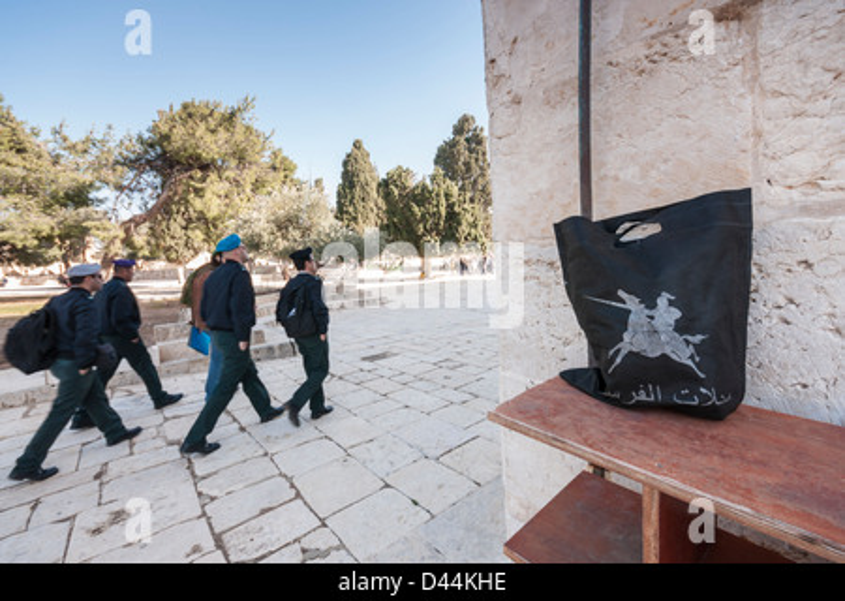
Which is further off, the man carrying shoulder bag located at x=307, y=333 or pixel x=814, y=246?
the man carrying shoulder bag located at x=307, y=333
Say the depth of the man wearing blue cap located at x=230, y=344.
3.66 m
Can you tell how far the man wearing white cap located at x=74, y=374 is from the camera?
3.41 m
Please report the distance between the lens and pixel x=823, y=171.
1.53 m
At what distance from the camera does pixel x=735, y=303 appear?
1.43 m
Give an estimate of the distance between the man wearing blue cap located at x=230, y=344 and the man carrying shoulder bag located at x=307, y=333.
0.67 m
